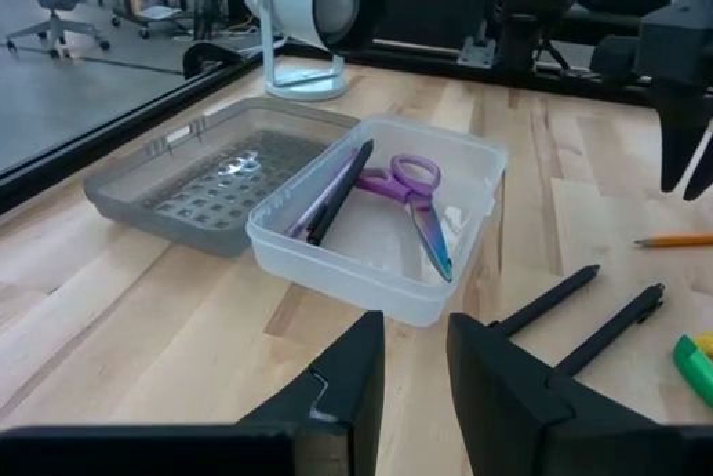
Prompt: Compute the distance between the fingertips and the purple-handled scissors at (x=392, y=181). Answer in cm. Number only.
Response: 26.0

Prompt: Is the fingertip distance to the dark pen at (x=646, y=302) shorter than 10 cm? Reply YES or NO.
Response: NO

